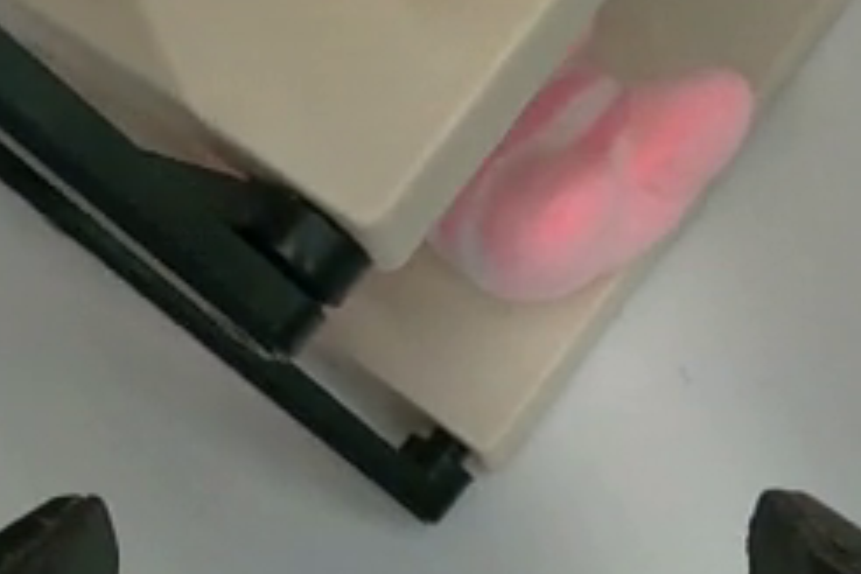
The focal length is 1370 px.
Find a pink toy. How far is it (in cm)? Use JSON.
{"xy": [593, 180], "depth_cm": 38.4}
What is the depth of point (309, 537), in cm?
47.5
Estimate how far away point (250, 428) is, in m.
0.489
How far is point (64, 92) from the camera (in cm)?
23.4
